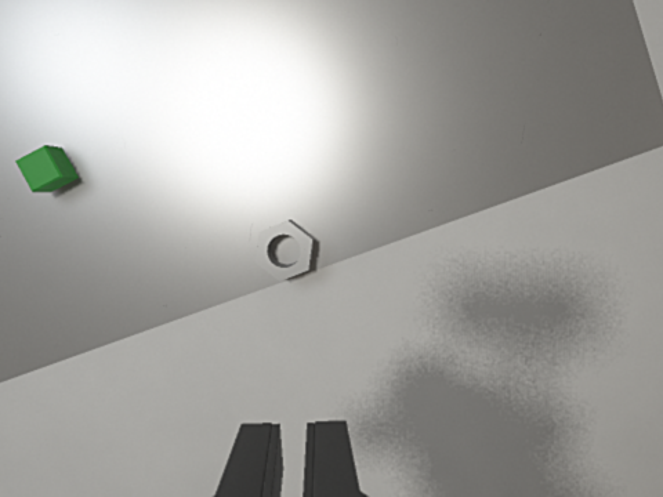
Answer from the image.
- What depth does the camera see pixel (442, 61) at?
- 32.6 centimetres
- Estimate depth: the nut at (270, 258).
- 32.9 centimetres
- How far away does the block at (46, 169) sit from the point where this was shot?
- 32.1 centimetres
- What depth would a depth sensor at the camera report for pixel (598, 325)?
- 34.0 centimetres
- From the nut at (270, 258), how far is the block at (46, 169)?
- 14.0 centimetres
